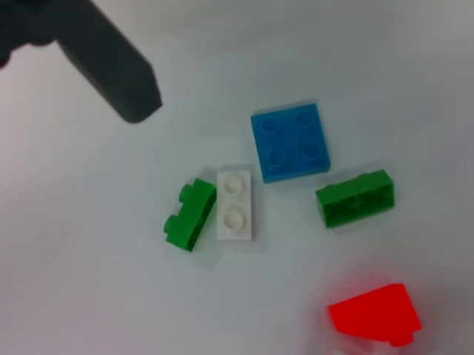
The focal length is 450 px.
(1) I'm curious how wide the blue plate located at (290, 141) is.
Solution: I'd estimate 3.1 cm.
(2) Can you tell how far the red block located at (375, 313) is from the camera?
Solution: 18.1 cm from the camera.
